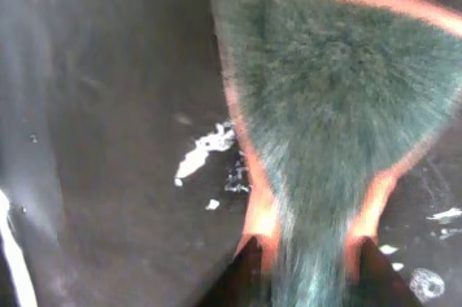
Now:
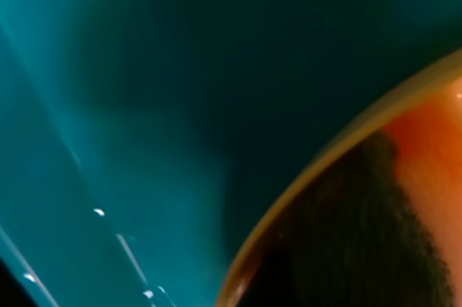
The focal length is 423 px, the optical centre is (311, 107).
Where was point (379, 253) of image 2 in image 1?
moved
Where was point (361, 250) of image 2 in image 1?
moved
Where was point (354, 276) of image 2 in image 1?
on the gripper
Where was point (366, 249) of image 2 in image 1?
moved
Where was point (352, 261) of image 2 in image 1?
on the gripper
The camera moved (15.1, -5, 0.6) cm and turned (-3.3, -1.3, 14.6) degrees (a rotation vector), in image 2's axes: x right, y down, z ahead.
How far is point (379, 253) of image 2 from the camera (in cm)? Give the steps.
Same point in image 1: it moved, so can't triangulate
Depth ≈ 8.1 cm
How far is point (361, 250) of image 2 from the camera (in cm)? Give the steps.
Same point in image 1: it moved, so can't triangulate
Depth ≈ 8.0 cm
